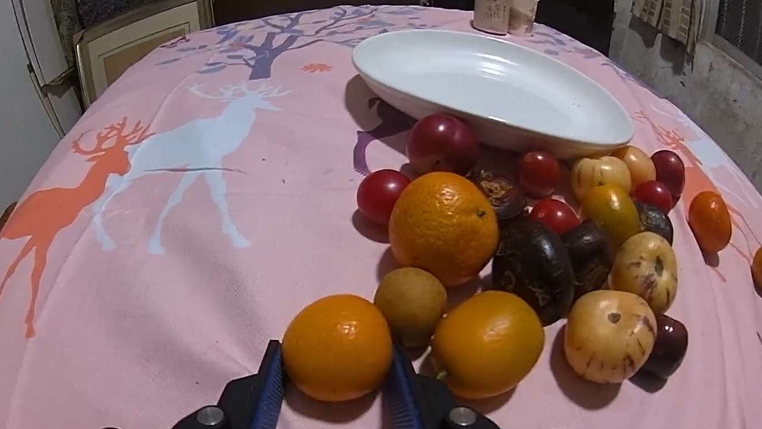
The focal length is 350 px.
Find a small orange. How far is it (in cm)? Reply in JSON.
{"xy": [338, 348], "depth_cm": 10.1}
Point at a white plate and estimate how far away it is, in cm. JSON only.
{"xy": [524, 100], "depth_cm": 26.0}
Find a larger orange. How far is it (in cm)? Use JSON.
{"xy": [442, 228], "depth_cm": 12.2}
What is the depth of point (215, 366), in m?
0.124
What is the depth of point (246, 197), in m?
0.191
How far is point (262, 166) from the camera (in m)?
0.211
